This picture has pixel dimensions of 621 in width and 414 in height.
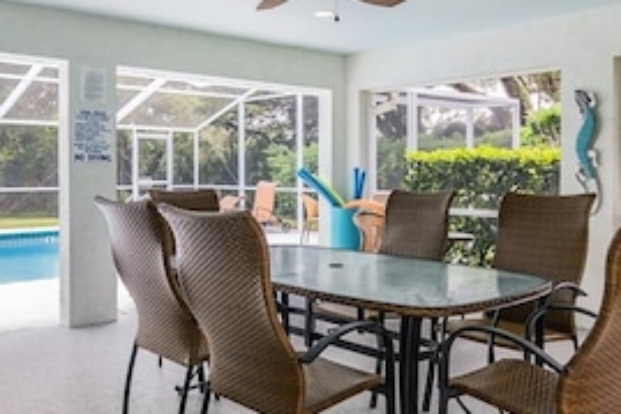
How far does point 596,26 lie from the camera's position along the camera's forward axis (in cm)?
486

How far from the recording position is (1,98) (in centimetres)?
836

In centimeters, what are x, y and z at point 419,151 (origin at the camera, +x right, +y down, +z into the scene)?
(110, -59, 676)

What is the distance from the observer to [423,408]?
3.24 meters

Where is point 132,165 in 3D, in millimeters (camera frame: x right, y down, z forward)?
(-2773, -658, 9823)

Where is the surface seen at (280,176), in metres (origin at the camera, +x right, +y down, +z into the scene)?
(-0.55, -0.54, 11.12)

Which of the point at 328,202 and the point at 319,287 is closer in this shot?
the point at 319,287

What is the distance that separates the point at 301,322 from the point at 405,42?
2872mm

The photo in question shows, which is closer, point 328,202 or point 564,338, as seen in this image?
point 564,338

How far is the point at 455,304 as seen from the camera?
2.18 meters

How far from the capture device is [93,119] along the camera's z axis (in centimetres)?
486

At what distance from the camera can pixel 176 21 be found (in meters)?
5.10

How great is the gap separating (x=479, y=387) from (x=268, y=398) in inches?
28.3

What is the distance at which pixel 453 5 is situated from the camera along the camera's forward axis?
15.5 ft

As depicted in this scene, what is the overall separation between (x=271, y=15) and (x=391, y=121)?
2.45 metres

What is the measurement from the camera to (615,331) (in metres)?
1.98

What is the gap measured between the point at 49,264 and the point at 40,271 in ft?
1.95

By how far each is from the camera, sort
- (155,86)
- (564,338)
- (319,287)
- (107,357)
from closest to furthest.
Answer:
(319,287)
(564,338)
(107,357)
(155,86)

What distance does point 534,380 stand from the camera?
2331mm

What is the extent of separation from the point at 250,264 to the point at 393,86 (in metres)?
4.70

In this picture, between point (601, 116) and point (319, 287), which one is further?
point (601, 116)

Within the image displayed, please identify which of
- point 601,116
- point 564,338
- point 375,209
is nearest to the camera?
point 564,338

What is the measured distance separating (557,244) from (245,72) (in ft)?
11.4
